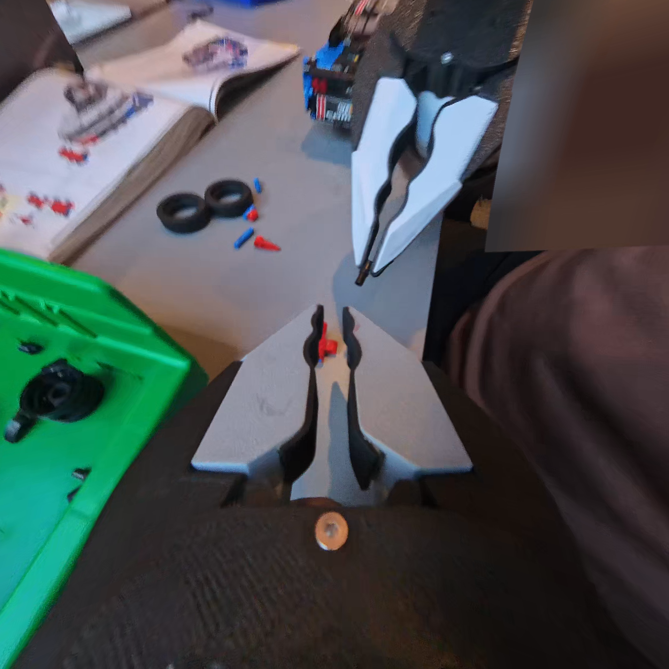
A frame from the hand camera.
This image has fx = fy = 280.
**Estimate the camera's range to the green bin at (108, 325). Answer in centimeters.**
About 12.5 cm

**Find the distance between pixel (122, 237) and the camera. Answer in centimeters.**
About 24.9 cm

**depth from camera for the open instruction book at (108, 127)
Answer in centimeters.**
About 28.6 cm

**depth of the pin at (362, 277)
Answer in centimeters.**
About 16.9 cm

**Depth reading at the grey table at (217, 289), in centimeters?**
About 22.6 cm

